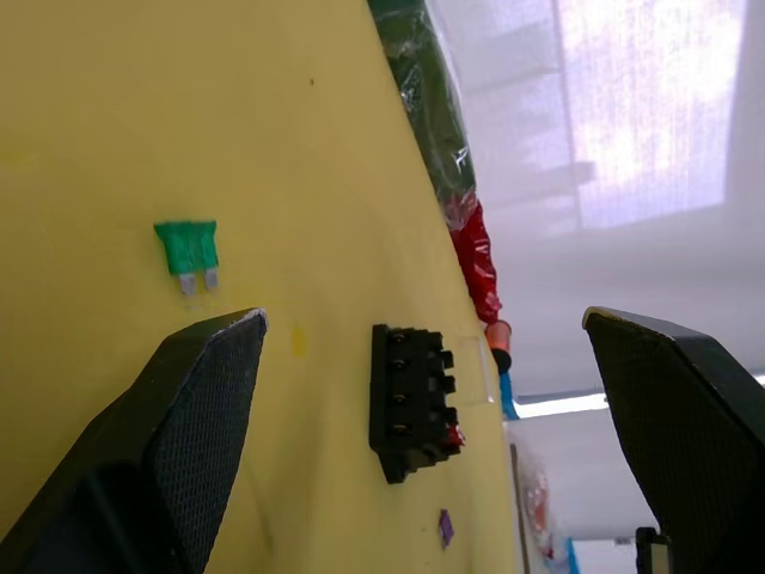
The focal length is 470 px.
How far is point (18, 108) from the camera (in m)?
0.087
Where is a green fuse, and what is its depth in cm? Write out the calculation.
Location: (189, 250)
Edges: (184, 221), (190, 294)
Apparent size = √((190 - 184)² + (294 - 221)²) = 73 px
True size ≈ 1.9 cm
Depth = focal length · true size / apparent size = 470 · 1.9 / 73 = 12.2 cm
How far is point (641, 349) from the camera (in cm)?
7.9
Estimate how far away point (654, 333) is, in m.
0.077
